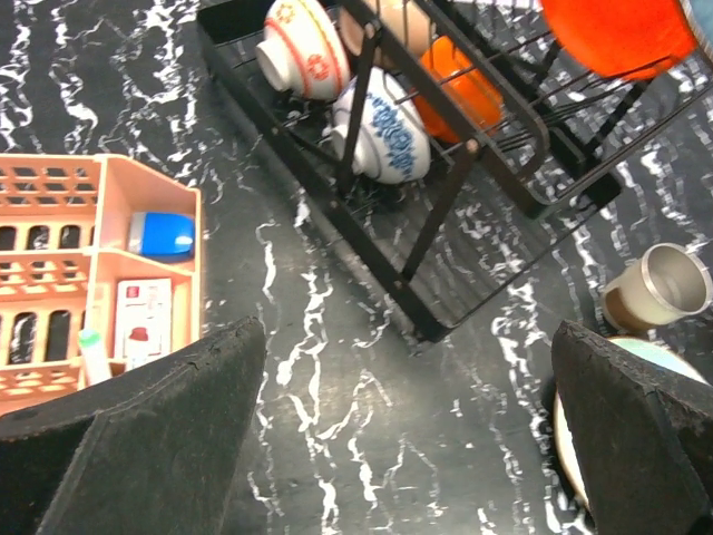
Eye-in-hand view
Does the orange tray at pixel x=29, y=197 have to be shifted right or left in the frame to come in line with the gripper? right
so is the orange bowl at pixel x=630, y=38 within 20 cm of the fingertips in a straight line or what? Return a boolean. false
Image question: is the orange bowl at pixel x=630, y=38 up or down from the orange tray at pixel x=29, y=197? up
